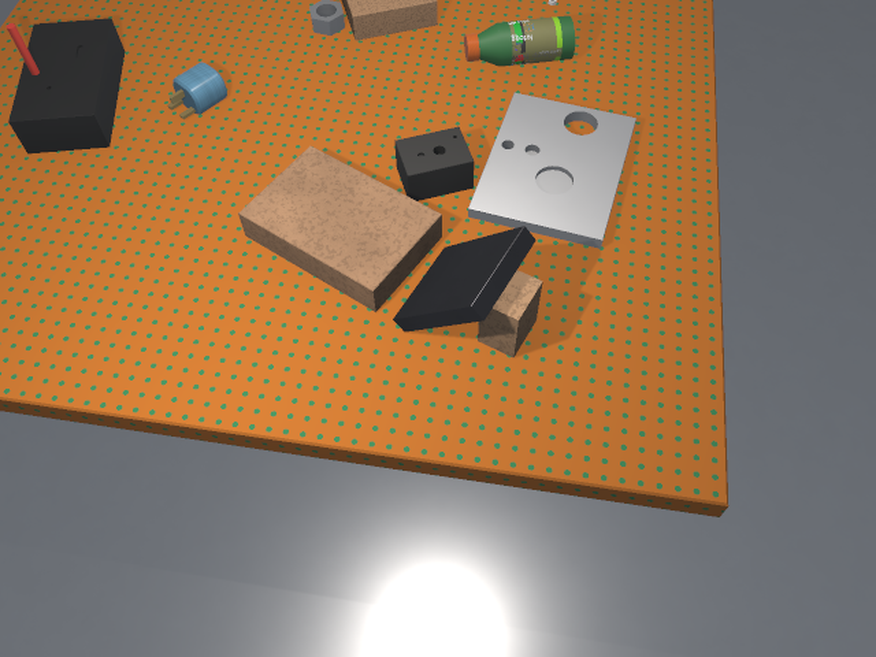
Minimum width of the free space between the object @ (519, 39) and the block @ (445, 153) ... 129 millimeters
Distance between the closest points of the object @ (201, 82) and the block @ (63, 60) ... 62 millimeters
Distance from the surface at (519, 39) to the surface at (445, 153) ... 194 millimeters
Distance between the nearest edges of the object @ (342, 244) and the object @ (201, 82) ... 149 millimeters
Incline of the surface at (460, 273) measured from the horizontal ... 45°
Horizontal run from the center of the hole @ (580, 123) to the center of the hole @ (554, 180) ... 89 millimeters
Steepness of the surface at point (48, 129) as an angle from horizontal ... 90°
